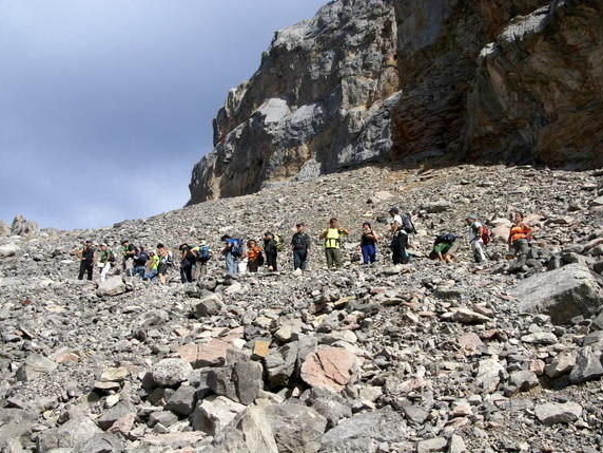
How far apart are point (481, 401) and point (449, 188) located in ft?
61.8

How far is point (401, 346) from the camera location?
915 centimetres

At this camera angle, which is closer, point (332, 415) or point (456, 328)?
point (332, 415)

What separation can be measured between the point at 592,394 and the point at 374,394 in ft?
8.11

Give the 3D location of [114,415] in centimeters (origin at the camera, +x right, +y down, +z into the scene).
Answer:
(-242, 244, 860)

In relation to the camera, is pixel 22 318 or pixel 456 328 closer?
pixel 456 328

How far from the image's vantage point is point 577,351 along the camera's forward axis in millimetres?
7821

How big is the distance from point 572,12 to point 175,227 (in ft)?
60.8

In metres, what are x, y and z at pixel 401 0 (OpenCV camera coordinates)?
(6.42, -14.54, 42.51)

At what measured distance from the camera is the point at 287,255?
2247 centimetres

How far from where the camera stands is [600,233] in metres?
13.7

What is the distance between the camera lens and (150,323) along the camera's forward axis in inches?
475

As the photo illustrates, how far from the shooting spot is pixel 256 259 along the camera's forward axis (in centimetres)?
1746

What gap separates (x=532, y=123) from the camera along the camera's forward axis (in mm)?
27538

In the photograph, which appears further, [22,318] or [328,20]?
[328,20]

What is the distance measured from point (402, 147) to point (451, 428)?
29222mm

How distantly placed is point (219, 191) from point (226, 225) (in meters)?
33.2

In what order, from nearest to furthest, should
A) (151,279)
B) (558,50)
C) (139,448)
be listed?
(139,448) → (151,279) → (558,50)

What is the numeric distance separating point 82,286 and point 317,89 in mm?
41134

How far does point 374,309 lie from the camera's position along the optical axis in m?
10.3

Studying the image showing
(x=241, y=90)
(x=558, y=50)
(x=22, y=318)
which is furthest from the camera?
(x=241, y=90)

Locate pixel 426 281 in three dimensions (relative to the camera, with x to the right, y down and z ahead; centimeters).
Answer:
(216, 95, 1142)

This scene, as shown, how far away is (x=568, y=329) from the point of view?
8.90 metres
